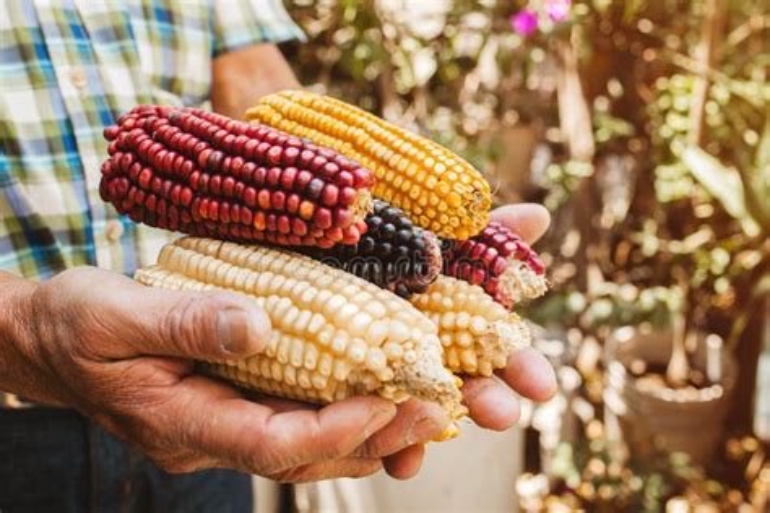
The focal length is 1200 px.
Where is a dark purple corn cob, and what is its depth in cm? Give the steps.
Position in the image: (233, 181)
Endpoints: (109, 151), (369, 206)
Apparent size = sqrt((369 - 109)**2 + (206 - 151)**2) = 266 px
True size ~ 13.0 cm
Depth = focal length * true size / apparent size = 1200 * 13.0 / 266 = 58.6 cm
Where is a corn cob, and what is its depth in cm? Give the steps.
Position in the image: (315, 325)
Endpoints: (160, 257), (458, 390)
Apparent size = sqrt((458 - 160)**2 + (390 - 257)**2) = 326 px
True size ~ 15.0 cm
Depth = focal length * true size / apparent size = 1200 * 15.0 / 326 = 55.2 cm
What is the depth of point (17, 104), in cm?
67.8
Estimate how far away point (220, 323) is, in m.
0.517
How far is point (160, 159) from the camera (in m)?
0.595
